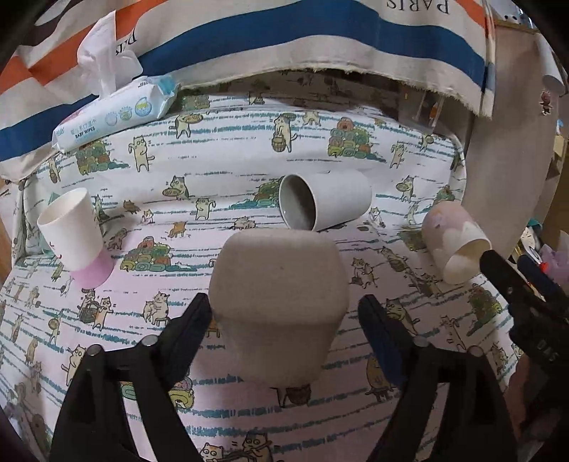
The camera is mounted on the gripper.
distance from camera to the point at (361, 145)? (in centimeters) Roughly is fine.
29 centimeters

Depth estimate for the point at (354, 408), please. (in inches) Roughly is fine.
5 inches

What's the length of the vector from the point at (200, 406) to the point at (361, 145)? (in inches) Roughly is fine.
14 inches

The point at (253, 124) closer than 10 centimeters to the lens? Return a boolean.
False

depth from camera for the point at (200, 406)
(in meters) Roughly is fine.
0.12 meters

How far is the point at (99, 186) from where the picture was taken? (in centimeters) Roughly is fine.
24 centimeters

